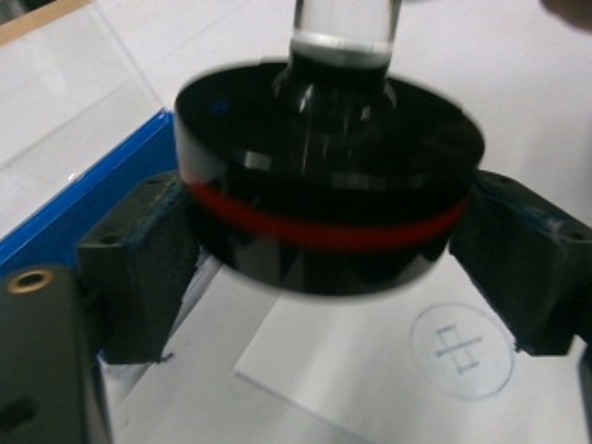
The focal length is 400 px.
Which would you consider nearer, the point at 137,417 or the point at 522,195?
the point at 522,195

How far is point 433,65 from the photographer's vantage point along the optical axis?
0.983ft

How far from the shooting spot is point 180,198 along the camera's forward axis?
3.45 inches

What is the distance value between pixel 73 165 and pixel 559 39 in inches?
14.70

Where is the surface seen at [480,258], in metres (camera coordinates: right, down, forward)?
(0.045, 0.009, 0.097)

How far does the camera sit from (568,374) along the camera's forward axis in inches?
5.80

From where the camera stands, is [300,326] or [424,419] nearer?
[424,419]

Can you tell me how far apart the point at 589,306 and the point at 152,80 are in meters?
0.310

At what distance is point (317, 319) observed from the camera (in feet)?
0.554

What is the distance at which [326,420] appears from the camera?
0.469 feet

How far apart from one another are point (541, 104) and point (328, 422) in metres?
0.243

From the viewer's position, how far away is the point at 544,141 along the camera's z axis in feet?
0.773

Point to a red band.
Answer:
(330, 234)

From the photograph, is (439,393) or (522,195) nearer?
(522,195)

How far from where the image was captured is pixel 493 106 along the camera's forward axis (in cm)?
26.2

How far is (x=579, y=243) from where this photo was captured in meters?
0.072

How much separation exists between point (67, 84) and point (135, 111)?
78mm

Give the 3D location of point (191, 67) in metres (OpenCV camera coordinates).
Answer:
(-0.082, -0.121, 0.316)
